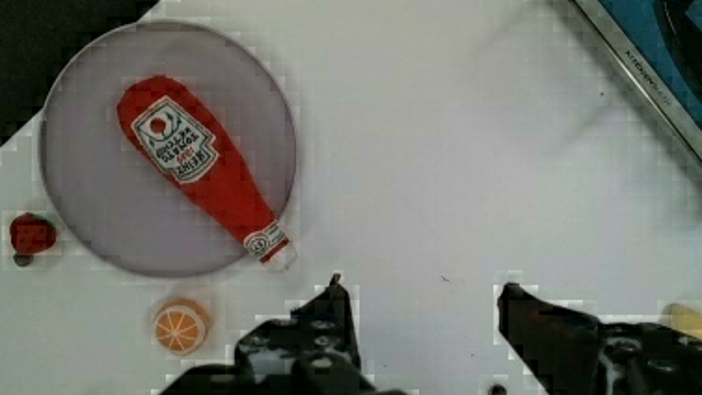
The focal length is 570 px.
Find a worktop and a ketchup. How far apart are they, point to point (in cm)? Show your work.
Worktop: at (434, 144), depth ≈ 55.4 cm
Ketchup: at (205, 170), depth ≈ 50.8 cm
Gap in the image plane ≈ 21.4 cm
Depth gap = 55.4 - 50.8 = 4.6 cm
Straight-line distance = √(gap in the image plane² + depth gap²) = √(21.4² + 4.6²) = 21.9 cm
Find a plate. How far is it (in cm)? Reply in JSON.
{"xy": [90, 218], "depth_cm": 55.1}
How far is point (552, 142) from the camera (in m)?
0.558
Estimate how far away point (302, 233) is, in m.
0.554
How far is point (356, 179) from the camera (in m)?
0.554
